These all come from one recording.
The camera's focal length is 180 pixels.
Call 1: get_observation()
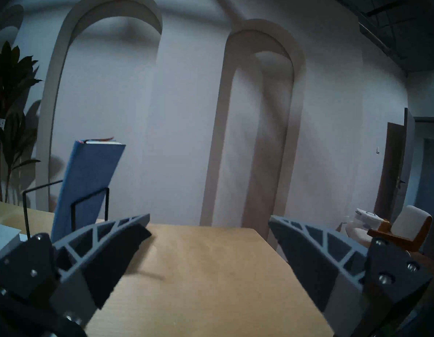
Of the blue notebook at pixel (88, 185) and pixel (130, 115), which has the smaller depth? the blue notebook at pixel (88, 185)
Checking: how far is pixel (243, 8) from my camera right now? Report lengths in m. 1.29 m
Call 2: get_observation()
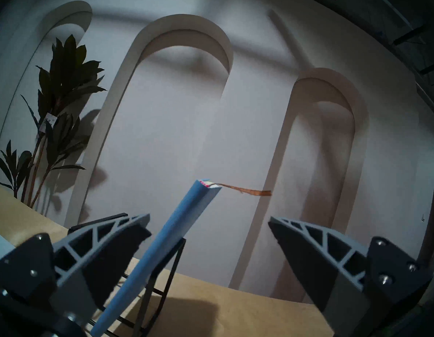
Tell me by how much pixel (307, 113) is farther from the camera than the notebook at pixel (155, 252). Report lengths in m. 1.37 m
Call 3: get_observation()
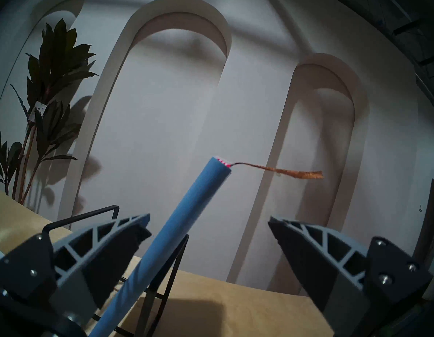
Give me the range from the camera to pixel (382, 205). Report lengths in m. 1.37 m
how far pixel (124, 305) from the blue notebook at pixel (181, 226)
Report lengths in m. 0.08 m
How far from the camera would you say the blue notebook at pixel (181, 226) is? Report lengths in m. 0.10 m
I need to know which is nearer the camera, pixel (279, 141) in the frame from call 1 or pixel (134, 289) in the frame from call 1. pixel (134, 289) in the frame from call 1
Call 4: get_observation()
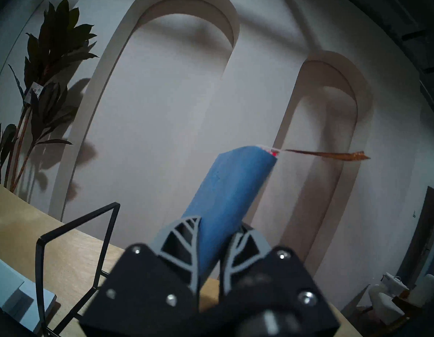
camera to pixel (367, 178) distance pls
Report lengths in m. 1.35 m
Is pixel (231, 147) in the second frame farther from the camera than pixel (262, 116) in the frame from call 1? no
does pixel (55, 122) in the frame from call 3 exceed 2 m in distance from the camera no
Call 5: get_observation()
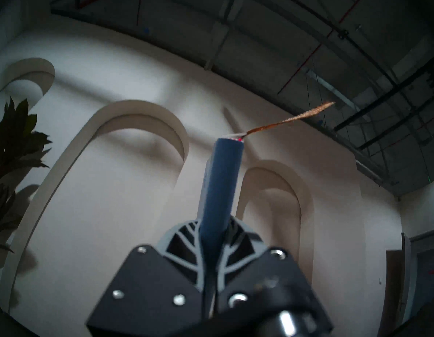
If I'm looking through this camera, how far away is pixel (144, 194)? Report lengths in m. 1.31 m
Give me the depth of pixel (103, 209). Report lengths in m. 1.16 m
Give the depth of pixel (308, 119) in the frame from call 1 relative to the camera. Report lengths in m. 1.57 m
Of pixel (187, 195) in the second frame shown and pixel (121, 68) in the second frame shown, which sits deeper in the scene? pixel (121, 68) in the second frame shown
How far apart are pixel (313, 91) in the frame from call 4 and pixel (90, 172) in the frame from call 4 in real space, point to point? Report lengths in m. 1.90 m
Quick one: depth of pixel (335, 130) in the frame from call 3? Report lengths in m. 1.50 m
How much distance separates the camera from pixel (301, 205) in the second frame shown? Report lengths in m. 1.48 m
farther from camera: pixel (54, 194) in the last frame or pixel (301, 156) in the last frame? pixel (301, 156) in the last frame
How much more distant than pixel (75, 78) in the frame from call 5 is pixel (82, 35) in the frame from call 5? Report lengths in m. 0.23 m
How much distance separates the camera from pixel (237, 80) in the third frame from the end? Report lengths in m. 1.20 m
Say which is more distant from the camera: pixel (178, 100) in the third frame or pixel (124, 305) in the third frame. pixel (178, 100) in the third frame
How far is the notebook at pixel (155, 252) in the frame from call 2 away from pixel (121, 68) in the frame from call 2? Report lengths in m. 1.49 m
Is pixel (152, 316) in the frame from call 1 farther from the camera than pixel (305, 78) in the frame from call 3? no
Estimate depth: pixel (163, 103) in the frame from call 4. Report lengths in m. 1.26 m
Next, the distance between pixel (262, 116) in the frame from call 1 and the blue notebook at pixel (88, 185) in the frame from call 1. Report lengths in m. 1.61 m
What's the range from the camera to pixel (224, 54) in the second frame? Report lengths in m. 1.46 m
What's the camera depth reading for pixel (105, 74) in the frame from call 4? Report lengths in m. 1.13 m
